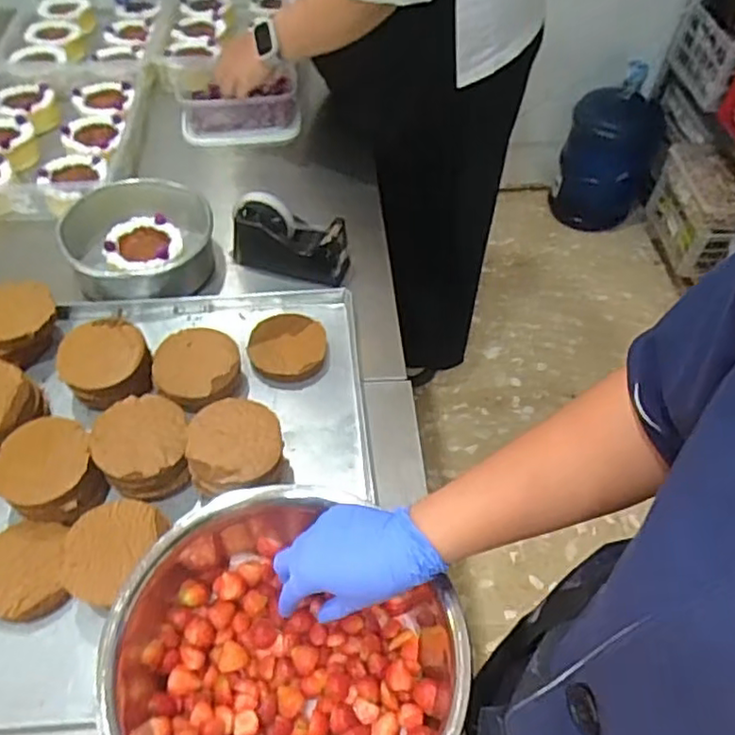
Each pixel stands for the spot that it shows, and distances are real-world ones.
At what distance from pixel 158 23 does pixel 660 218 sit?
4.623ft

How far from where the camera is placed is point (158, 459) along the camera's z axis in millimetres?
635

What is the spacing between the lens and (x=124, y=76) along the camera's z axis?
1135mm

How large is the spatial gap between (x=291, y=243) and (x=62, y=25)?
780mm

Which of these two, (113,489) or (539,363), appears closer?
(113,489)

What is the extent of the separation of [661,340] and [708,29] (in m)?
1.702

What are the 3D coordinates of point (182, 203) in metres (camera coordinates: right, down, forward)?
(-0.263, -0.232, 0.916)

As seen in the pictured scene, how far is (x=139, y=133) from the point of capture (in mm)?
1087

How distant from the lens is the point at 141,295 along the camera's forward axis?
0.833m

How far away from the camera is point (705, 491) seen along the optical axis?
0.240 m

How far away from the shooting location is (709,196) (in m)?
1.696

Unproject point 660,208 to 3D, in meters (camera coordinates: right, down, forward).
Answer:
(0.829, -0.448, 1.895)

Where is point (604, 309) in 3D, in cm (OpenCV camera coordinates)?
(66.7, -16.2, 186.3)

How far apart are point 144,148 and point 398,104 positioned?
16.99 inches

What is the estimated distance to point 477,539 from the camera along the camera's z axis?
45.5 cm

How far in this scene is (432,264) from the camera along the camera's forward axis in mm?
1379

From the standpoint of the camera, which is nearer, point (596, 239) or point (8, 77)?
point (8, 77)

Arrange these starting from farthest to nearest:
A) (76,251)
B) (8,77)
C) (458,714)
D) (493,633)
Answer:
(493,633) > (8,77) > (76,251) > (458,714)

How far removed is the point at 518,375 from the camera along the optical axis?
1702mm

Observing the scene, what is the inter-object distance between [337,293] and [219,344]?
181 millimetres

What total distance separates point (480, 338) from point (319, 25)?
1029 millimetres

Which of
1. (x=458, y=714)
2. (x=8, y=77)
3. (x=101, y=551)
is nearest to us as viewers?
(x=458, y=714)
